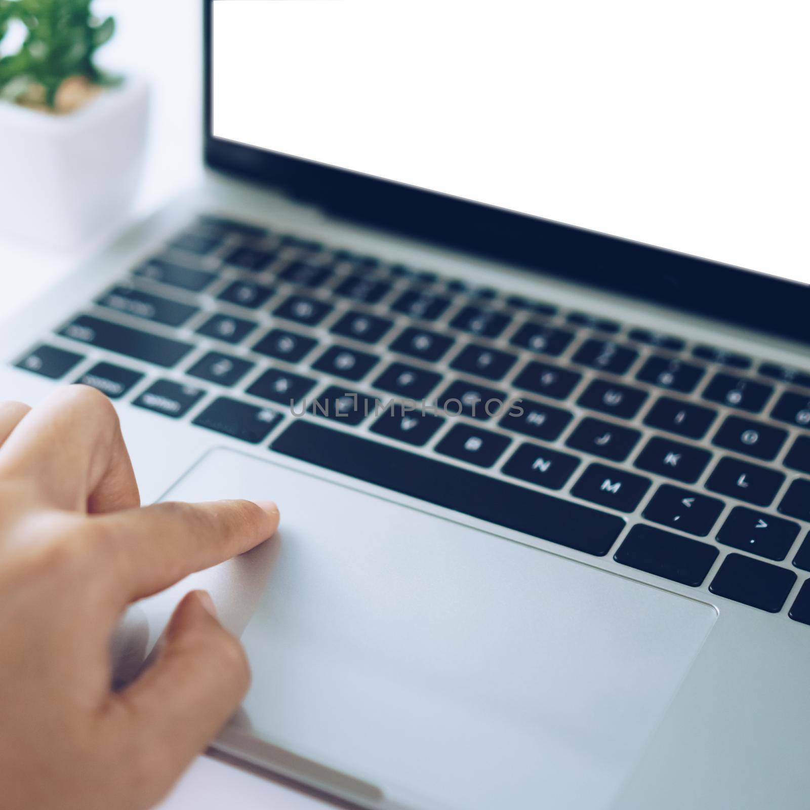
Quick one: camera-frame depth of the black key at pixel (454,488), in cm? 36.9cm.
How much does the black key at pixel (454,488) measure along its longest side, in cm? 8.9cm.
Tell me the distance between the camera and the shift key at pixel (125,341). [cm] 41.0cm.
